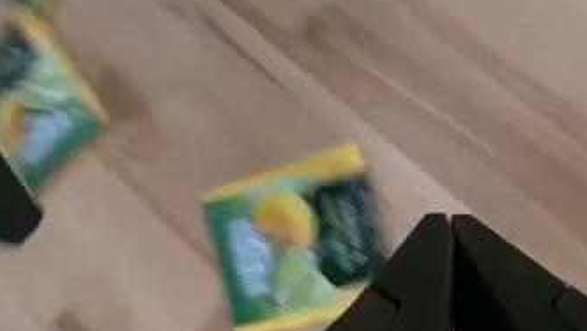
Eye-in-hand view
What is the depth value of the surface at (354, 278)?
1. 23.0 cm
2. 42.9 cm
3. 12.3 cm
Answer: 1. 23.0 cm
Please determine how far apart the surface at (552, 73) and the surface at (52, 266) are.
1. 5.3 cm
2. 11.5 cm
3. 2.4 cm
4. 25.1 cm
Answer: 4. 25.1 cm
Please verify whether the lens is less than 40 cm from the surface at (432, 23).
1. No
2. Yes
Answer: 2. Yes
